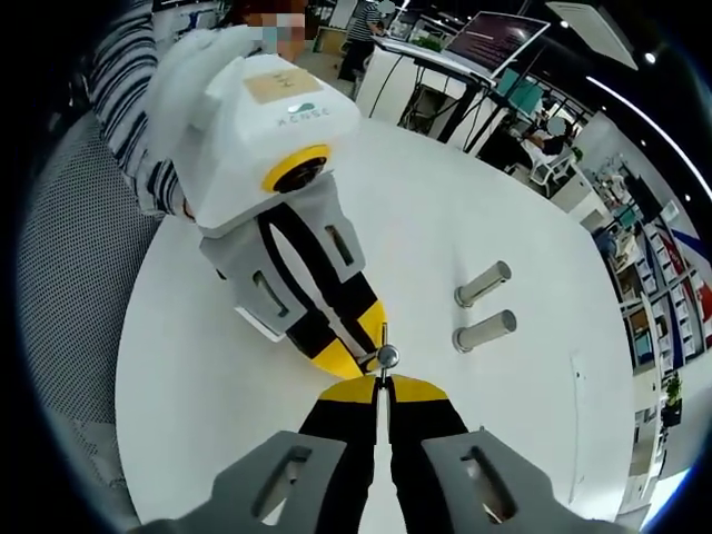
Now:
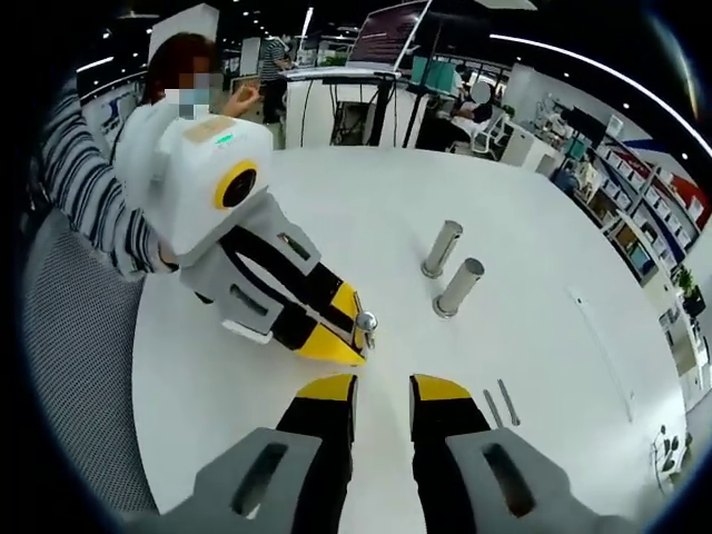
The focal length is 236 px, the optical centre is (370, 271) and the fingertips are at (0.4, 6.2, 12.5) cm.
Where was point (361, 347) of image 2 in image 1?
[370, 370]
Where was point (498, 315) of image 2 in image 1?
[507, 365]
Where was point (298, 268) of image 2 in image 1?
[336, 272]
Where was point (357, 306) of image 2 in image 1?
[383, 337]
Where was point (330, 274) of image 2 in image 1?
[368, 288]
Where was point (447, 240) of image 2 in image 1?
[491, 281]
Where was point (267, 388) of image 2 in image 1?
[264, 386]
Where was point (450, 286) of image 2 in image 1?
[477, 325]
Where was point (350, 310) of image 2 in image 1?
[374, 335]
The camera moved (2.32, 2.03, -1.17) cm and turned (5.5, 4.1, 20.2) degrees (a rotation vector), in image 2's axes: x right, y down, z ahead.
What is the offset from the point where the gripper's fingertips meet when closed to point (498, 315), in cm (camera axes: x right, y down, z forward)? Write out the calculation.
In image 1: (507, 365)
Lens distortion: too large to triangulate
Estimated depth: about 22.6 cm
Right of the camera: about 14.0 cm
Down from the camera: about 4.7 cm
Offset = (right, down, depth) - fingertips = (14.0, 4.7, 22.6) - (0.4, 6.2, 12.5) = (13.6, -1.5, 10.1) cm
Is that point where the fingertips would close? no
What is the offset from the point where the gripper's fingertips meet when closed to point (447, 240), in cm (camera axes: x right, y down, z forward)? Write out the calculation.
In image 1: (491, 281)
Lens distortion: too large to triangulate
Estimated depth: about 20.9 cm
Right of the camera: about 7.2 cm
Down from the camera: about -2.9 cm
Offset = (right, down, depth) - fingertips = (7.2, -2.9, 20.9) - (0.4, 6.2, 12.5) = (6.8, -9.1, 8.4) cm
Is that point where the fingertips would close? no
